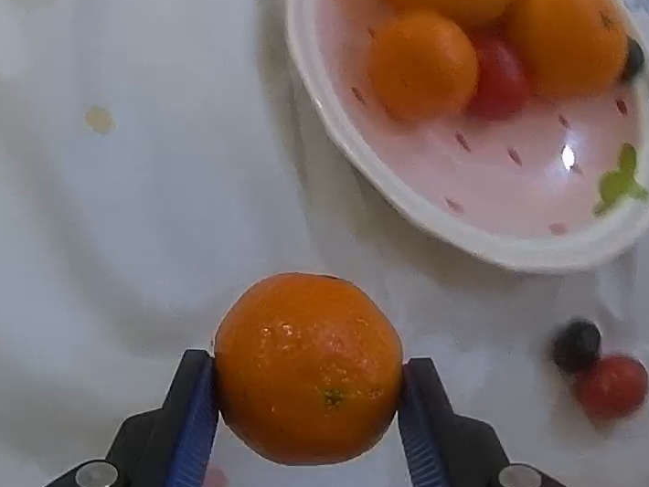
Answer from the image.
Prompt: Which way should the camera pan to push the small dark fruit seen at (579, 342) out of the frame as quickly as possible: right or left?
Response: left

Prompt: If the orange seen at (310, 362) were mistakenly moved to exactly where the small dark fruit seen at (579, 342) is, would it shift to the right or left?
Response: right

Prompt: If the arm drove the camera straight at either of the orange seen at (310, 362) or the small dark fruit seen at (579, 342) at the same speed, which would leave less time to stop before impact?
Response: the orange

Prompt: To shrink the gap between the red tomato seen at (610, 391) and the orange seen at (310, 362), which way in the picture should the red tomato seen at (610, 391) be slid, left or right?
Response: left

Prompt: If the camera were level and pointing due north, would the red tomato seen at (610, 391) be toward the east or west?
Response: east

